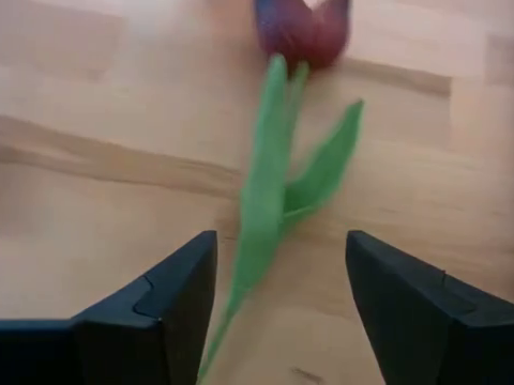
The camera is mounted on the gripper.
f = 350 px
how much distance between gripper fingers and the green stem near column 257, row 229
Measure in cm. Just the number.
4.0
